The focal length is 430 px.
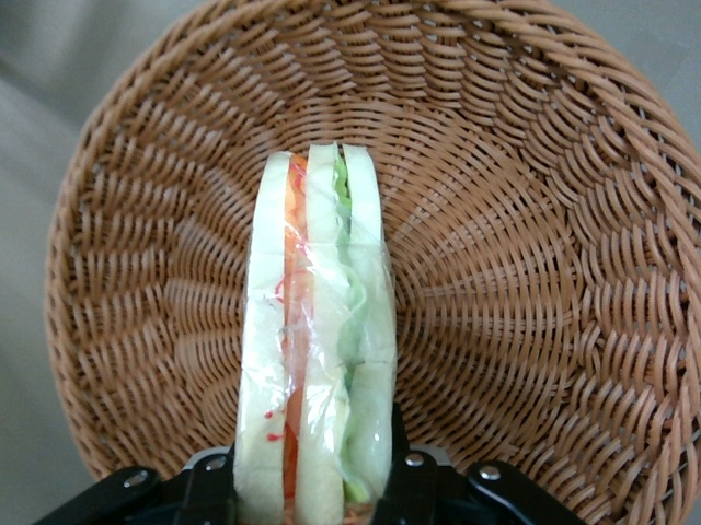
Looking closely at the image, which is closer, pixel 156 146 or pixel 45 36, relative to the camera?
pixel 156 146

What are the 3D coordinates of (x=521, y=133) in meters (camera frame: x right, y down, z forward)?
(0.075, -0.060, 0.188)

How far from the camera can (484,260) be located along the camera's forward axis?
0.674 ft

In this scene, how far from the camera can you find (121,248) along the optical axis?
0.733 feet

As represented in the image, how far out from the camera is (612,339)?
181 mm

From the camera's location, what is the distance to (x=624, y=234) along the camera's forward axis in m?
0.167

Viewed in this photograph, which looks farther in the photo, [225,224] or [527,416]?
[225,224]

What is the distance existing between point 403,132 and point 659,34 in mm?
124

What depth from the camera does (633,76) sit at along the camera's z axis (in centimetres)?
14.6

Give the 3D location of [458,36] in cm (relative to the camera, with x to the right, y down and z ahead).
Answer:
(4.2, -9.3, 16.8)

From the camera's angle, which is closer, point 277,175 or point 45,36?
point 277,175

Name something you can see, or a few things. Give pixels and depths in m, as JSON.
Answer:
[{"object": "basket", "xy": [526, 275], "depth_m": 0.202}, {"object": "sandwich", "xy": [318, 350], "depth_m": 0.132}]

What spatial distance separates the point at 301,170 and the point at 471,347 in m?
0.117

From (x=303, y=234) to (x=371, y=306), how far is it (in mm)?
38

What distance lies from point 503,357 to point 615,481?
0.064m

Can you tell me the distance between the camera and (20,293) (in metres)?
0.285

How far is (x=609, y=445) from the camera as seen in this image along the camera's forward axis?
0.174m

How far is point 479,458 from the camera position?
21.0cm
